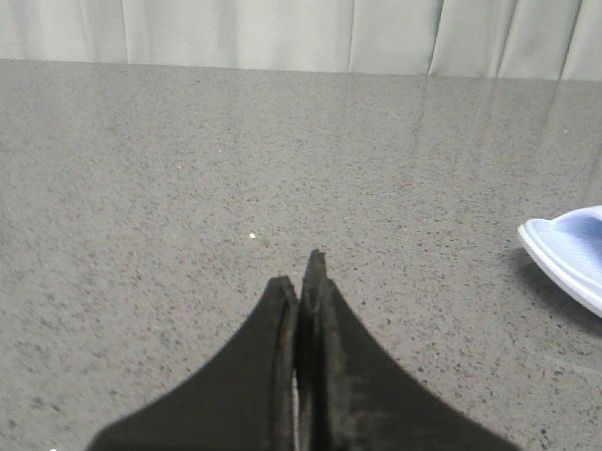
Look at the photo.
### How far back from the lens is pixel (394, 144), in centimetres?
Maybe 51.0 cm.

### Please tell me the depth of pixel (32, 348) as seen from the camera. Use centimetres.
26.7 cm, roughly.

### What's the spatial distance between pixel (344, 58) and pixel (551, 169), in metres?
Roughly 0.350 m in a straight line.

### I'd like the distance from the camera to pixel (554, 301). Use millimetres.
Estimated at 311 mm.

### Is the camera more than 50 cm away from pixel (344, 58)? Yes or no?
yes

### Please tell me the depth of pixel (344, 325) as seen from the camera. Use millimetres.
That's 98 mm.

